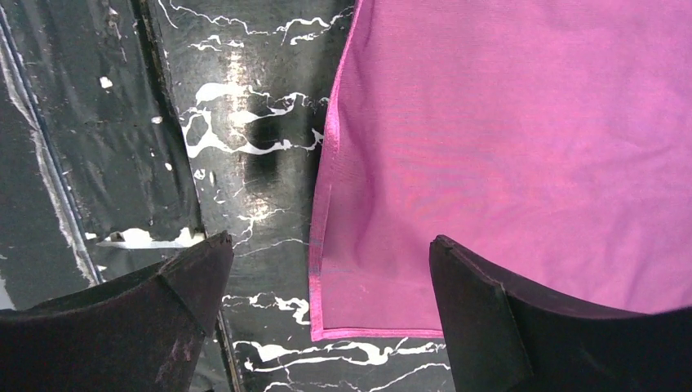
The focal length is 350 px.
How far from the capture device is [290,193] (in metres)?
0.212

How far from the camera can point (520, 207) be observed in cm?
22.7

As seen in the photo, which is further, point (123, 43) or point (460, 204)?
point (460, 204)

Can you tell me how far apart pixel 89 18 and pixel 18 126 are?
0.232ft

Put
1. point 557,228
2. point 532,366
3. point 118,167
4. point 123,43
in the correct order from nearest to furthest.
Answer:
point 532,366, point 123,43, point 118,167, point 557,228

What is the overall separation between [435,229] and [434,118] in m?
0.070

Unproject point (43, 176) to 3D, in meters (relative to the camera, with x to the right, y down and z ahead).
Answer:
(-0.170, -0.013, 0.196)

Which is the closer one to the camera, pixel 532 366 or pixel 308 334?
pixel 532 366

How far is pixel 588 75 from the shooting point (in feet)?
0.659

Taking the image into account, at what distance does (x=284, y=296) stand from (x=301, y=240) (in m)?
0.043

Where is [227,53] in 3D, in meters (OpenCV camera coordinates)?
(-0.062, -0.076, 0.183)

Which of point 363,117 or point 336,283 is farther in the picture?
point 336,283

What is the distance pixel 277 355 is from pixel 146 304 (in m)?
0.190

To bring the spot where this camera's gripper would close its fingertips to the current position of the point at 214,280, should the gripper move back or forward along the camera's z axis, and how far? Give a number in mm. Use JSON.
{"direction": "back", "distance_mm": 21}

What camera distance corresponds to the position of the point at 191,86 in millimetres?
188

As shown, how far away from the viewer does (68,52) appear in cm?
17.8

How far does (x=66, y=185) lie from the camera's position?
0.200m

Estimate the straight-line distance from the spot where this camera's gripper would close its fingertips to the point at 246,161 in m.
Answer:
0.084

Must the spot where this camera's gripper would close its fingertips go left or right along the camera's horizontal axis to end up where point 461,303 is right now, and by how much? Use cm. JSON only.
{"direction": "right", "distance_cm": 4.3}

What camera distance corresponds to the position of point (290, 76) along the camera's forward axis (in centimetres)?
19.0

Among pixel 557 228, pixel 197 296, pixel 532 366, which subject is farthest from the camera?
pixel 557 228

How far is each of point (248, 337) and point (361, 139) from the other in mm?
158

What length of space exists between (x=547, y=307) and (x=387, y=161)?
148 millimetres

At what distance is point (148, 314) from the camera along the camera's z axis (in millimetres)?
86

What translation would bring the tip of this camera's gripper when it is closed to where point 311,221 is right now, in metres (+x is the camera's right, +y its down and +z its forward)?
(-0.014, -0.004, 0.070)

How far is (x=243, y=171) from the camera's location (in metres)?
0.205

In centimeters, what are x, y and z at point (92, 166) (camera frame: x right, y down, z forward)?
(-14.3, -1.9, 19.8)
